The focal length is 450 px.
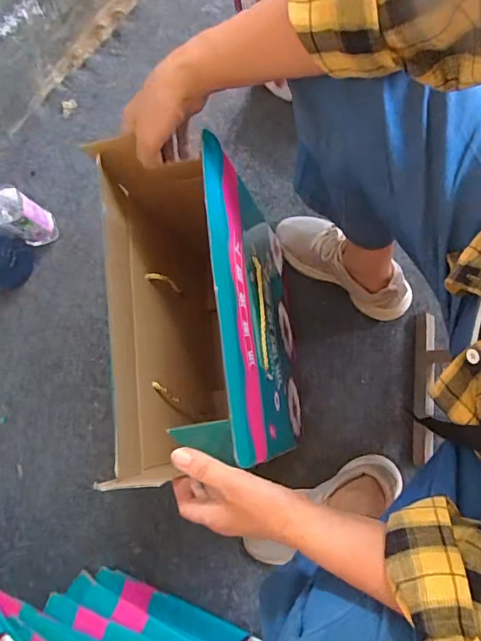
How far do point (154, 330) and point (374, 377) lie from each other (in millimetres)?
372

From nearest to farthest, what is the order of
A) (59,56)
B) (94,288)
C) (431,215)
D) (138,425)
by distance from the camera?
(431,215), (138,425), (94,288), (59,56)

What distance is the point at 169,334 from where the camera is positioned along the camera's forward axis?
63.2 cm

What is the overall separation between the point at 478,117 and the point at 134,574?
776 millimetres

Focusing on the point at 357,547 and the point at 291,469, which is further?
the point at 291,469

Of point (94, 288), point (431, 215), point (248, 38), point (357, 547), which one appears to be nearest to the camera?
point (357, 547)

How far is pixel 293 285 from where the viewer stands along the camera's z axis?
777 millimetres

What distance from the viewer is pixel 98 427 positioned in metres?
0.795

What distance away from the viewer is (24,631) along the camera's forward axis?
1.891 ft

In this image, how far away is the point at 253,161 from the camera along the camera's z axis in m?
0.860

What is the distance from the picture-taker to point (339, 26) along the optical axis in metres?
0.311

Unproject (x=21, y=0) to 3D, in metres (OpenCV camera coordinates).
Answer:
(-0.365, -0.545, 0.831)

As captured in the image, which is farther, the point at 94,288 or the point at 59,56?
the point at 59,56

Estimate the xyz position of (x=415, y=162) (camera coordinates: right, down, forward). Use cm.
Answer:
(16.7, -14.8, 40.6)

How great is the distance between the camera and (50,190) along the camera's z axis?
905 mm

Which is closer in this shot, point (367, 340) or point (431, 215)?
point (431, 215)

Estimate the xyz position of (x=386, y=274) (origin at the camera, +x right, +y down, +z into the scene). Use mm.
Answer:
(231, -71, 676)

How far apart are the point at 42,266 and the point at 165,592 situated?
23.75 inches

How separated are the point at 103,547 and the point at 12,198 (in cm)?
58.1

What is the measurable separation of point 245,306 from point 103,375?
0.429 metres

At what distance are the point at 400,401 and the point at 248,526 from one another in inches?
17.78

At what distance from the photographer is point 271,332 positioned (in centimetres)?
57.8

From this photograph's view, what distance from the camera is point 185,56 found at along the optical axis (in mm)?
382
